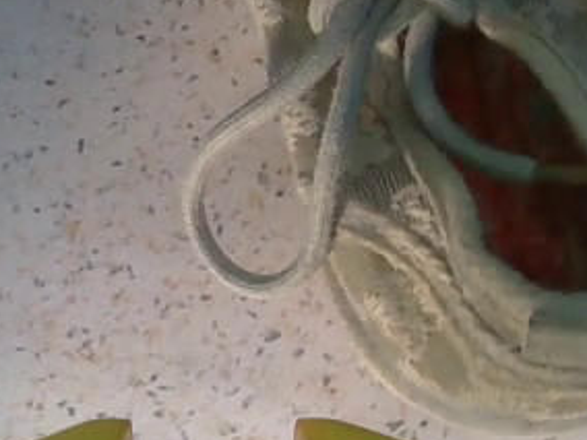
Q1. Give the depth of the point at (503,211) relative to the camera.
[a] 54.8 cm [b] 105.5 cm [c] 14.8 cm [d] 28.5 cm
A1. [c]

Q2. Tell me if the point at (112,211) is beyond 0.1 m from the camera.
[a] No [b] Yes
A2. [b]

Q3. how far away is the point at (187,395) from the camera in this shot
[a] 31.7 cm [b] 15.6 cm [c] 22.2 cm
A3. [c]

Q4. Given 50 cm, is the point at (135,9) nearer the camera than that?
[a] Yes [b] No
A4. [a]

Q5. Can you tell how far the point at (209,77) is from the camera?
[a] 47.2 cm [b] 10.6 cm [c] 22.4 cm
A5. [c]

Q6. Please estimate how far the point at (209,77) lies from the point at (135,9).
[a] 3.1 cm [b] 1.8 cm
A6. [a]

